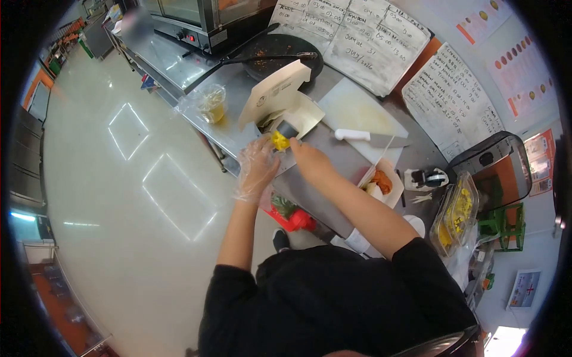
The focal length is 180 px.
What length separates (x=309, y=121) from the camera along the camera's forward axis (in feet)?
1.817

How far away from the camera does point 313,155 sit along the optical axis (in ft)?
1.262

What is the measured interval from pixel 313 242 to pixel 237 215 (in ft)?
3.240

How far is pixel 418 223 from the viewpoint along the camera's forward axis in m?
0.519

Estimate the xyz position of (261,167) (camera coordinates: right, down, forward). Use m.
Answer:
(-0.063, -0.030, 0.413)

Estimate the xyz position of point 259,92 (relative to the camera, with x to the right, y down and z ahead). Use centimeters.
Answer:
(-7.1, -20.7, 39.1)

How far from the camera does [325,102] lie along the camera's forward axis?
0.592 meters

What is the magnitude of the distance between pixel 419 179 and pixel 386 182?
16.0cm

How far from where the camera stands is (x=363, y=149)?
55.2 cm

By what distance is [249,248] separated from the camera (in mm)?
400

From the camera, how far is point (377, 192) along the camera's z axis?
1.641 feet

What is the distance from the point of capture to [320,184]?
365mm

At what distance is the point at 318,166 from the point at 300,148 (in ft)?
0.197

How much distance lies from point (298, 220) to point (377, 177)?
677 millimetres

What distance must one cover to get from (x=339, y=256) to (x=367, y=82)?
1.379 metres

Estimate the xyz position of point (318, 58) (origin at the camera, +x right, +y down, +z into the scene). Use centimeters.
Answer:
(10.6, -44.8, 55.9)

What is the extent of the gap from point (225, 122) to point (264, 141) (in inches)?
7.60

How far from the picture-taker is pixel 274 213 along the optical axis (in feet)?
3.594
